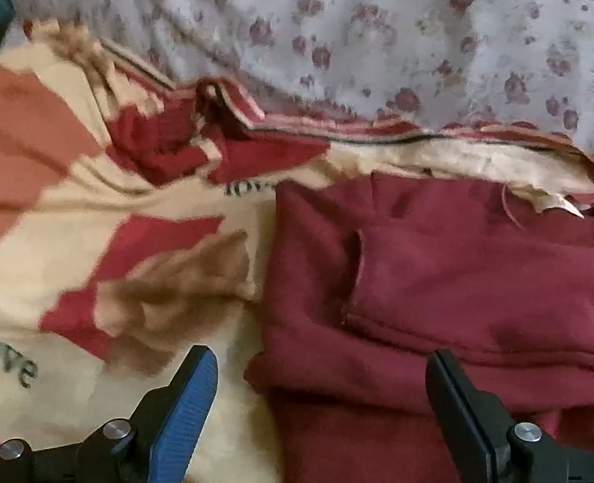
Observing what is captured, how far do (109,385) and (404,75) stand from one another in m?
0.356

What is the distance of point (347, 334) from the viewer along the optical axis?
0.562 feet

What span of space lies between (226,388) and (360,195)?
163mm

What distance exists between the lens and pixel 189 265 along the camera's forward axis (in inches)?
9.82

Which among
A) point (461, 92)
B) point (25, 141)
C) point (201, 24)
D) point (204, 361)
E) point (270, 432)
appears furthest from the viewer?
point (201, 24)

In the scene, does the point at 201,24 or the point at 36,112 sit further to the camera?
the point at 201,24

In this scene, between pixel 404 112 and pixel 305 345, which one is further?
pixel 404 112

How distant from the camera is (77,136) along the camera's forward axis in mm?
307

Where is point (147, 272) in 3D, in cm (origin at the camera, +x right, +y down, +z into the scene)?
(-10.5, 2.0, 25.6)

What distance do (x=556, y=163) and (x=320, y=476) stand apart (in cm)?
35.4

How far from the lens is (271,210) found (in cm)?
27.8

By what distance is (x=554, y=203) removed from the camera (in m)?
0.275

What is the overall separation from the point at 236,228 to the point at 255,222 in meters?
0.015

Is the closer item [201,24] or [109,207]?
[109,207]

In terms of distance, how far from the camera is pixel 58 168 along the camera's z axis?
0.281m

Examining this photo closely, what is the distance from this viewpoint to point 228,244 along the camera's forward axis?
257 mm

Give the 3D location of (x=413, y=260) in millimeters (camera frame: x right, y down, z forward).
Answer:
(63, 10, 203)

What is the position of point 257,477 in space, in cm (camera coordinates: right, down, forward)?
(-1.8, 10.0, 14.3)

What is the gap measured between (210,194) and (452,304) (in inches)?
8.60

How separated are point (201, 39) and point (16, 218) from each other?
0.262 metres

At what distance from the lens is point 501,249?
0.695 feet

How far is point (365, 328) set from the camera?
17.2 centimetres

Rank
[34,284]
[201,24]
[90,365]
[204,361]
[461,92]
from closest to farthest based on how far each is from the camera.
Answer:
[204,361]
[90,365]
[34,284]
[461,92]
[201,24]
